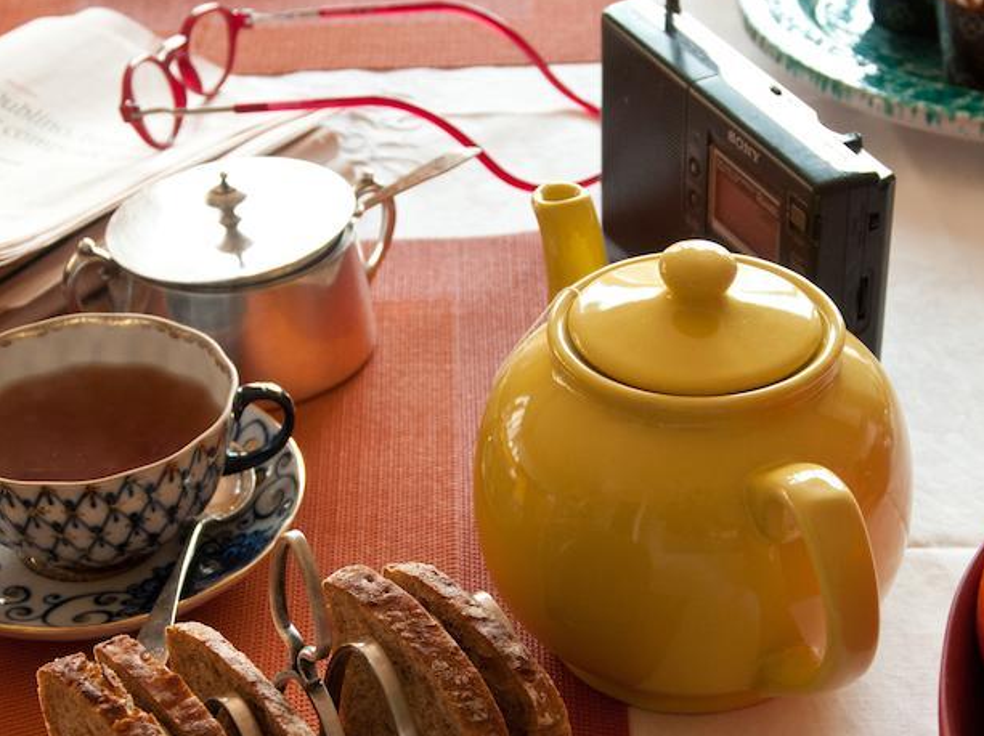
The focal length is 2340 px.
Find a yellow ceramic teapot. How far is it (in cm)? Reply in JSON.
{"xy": [692, 475], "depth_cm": 68.0}
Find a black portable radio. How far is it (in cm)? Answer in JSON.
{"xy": [732, 162], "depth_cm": 82.8}
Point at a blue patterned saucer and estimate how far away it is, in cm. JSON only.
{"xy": [31, 602], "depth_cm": 78.2}
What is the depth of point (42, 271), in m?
0.91
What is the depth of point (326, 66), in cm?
110.7
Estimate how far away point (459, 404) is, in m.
0.89
